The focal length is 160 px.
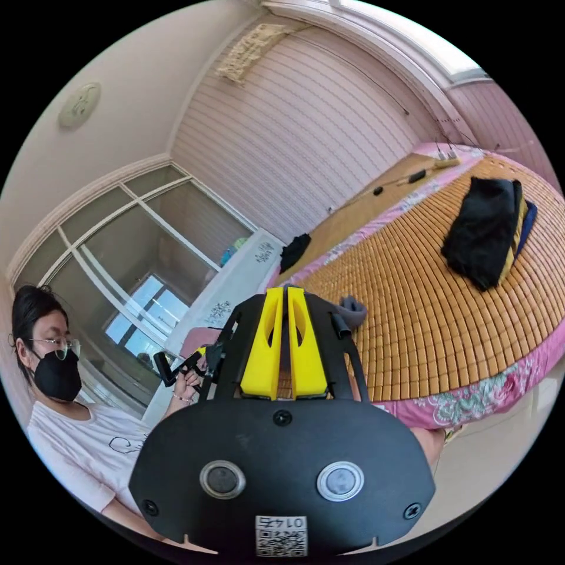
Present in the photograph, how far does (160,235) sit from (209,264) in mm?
696

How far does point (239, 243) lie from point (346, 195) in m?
1.420

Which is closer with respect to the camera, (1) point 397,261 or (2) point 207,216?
(1) point 397,261

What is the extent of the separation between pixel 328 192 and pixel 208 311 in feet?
5.702

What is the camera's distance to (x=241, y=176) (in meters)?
1.742

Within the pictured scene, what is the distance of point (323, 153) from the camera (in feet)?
4.325

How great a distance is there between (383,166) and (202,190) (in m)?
2.268

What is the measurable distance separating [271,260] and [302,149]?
1323mm

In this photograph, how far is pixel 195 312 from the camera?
136.5 cm

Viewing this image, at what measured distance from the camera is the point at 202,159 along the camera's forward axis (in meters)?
1.647

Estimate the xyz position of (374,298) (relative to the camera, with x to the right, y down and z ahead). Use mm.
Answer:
(321, 34, 521)

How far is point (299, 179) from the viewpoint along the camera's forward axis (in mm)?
1598

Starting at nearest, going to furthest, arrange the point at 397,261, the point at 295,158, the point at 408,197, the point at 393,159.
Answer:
the point at 397,261
the point at 408,197
the point at 393,159
the point at 295,158

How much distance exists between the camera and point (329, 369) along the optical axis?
6.3 centimetres

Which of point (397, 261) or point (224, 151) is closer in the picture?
point (397, 261)

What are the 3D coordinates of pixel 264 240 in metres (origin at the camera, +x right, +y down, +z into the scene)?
(-0.221, -0.617, 2.063)

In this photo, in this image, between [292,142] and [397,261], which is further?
[292,142]

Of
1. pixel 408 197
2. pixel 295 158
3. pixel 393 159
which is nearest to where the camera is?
pixel 408 197

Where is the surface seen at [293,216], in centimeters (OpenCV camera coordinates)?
(15.4, -89.2, 194.5)

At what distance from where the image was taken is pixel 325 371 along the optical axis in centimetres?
6.3

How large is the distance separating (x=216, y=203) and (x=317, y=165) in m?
1.428

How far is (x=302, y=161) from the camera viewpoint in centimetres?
144.0

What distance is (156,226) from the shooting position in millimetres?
1478
